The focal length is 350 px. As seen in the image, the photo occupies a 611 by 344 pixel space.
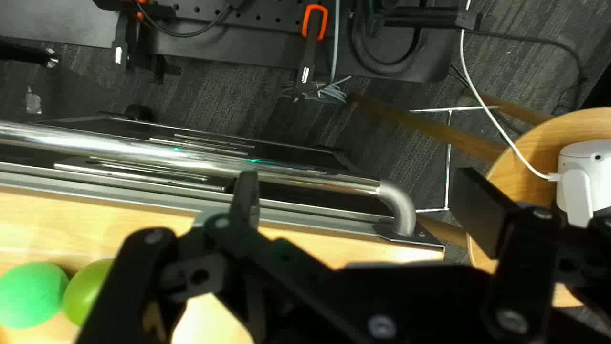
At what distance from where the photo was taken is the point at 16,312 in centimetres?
30.7

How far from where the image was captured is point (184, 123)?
0.973m

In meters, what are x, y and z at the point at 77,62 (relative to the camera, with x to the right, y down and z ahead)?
(-0.616, -0.298, 0.947)

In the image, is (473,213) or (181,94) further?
(181,94)

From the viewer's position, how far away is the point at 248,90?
3.155 ft

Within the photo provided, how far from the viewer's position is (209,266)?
0.333ft

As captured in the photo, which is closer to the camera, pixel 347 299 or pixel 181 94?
pixel 347 299

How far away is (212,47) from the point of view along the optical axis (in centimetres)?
49.1

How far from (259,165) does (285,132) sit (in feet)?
2.076

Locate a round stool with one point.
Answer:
(530, 143)

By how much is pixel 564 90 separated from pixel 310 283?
1.342 meters

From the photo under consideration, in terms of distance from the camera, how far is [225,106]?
0.967 meters

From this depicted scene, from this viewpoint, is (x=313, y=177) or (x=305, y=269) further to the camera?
(x=313, y=177)

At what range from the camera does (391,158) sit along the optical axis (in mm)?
1009

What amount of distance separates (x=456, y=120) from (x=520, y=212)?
1.071 meters

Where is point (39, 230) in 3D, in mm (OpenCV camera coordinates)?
(-274, 58, 361)

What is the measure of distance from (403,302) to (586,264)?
6.5 centimetres

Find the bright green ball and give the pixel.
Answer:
(33, 293)

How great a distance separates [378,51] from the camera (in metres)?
0.502
